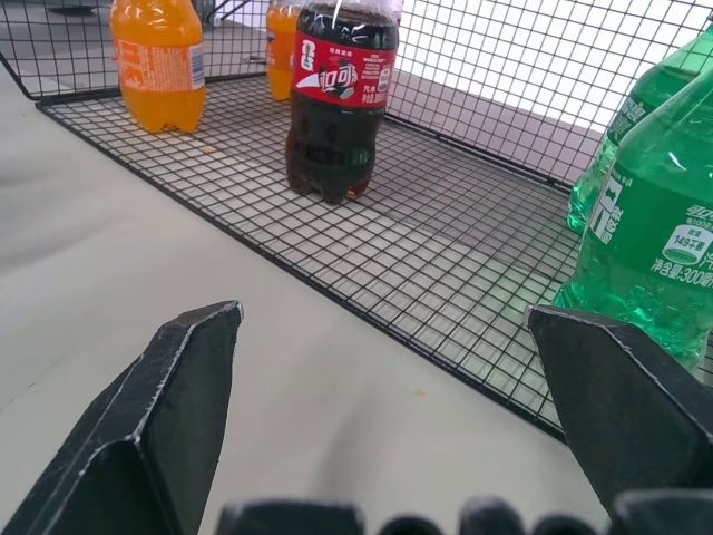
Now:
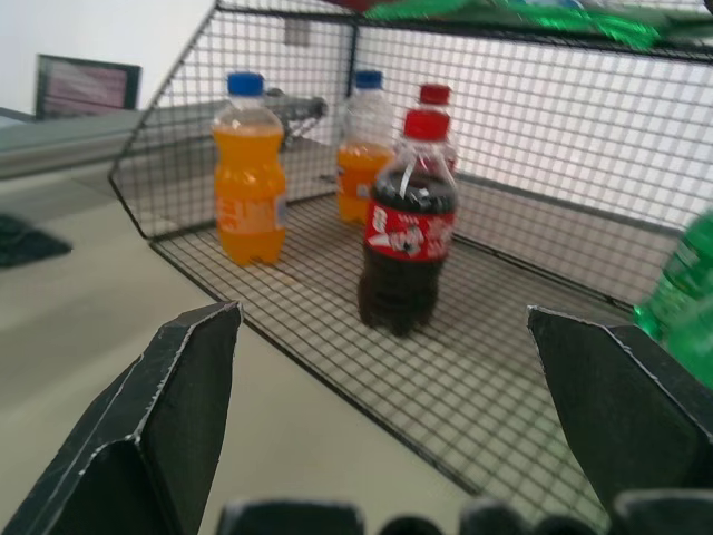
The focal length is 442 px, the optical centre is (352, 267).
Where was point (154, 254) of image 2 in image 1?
[45, 117]
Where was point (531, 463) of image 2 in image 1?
[467, 313]
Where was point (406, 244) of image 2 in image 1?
[337, 84]
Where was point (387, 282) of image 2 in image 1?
[317, 136]
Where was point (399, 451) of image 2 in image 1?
[328, 304]
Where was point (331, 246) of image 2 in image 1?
[259, 121]
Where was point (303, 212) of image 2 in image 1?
[229, 88]
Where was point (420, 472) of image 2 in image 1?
[351, 322]
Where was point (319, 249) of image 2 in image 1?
[245, 122]
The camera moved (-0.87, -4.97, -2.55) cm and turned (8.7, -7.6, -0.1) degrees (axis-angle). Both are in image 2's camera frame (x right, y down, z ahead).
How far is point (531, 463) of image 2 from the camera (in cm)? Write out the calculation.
In image 1: (467, 313)
Lens distortion: small
With the camera's turn undone = (467, 313) rotated by (-8.7, 7.6, 0.1) degrees = (537, 387)
Parallax in y = 387 − 463 = -76 px
Pixels from centre = 387 − 267 = 120 px
Depth = (focal length × move down − pixels from centre × move ahead) / parallax = (442 × (-4.97) − 120 × (-2.55)) / (-76) = (-2196.74 − (-306)) / (-76) = -1890.74 / (-76) = 24.9 cm
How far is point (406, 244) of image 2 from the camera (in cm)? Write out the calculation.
In image 1: (337, 84)
Lens distortion: small
With the camera's turn undone = (337, 84) rotated by (-8.7, 7.6, 0.1) degrees = (395, 158)
Parallax in y = 158 − 244 = -86 px
Pixels from centre = 158 − 267 = -109 px
Depth = (focal length × move down − pixels from centre × move ahead) / parallax = (442 × (-4.97) − (-109) × (-2.55)) / (-86) = (-2196.74 − 277.95) / (-86) = -2474.69 / (-86) = 28.8 cm
